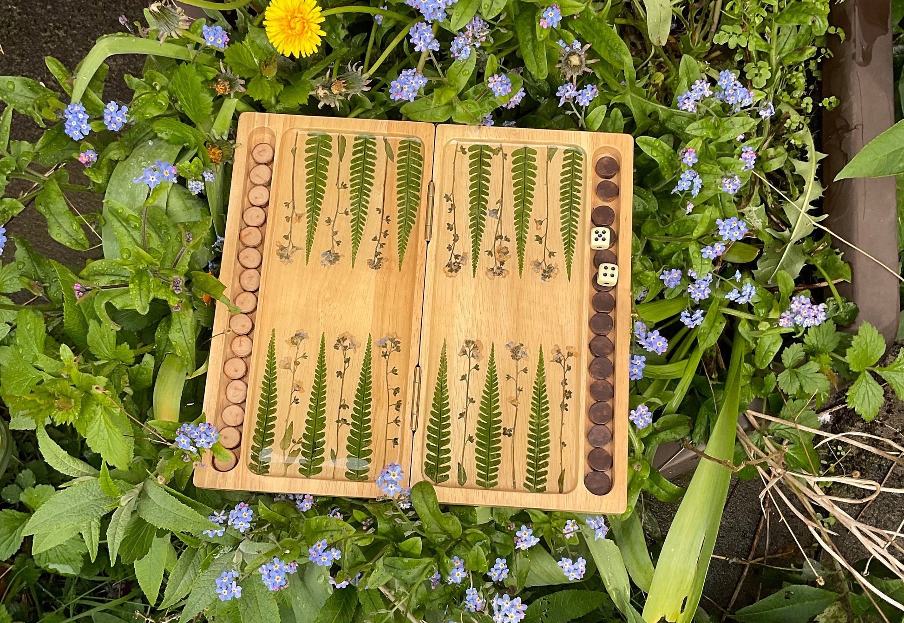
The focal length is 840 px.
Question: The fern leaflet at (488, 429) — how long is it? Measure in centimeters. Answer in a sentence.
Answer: It's 8.9 cm long.

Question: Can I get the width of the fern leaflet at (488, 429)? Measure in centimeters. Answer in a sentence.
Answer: I'd say 1.5 cm.

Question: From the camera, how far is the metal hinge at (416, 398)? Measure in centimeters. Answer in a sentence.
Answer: It's 52.2 cm away.

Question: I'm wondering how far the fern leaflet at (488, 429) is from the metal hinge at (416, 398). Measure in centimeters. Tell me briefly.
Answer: Approximately 4.9 cm.

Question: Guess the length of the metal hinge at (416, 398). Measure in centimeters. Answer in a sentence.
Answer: That's around 4.1 cm.

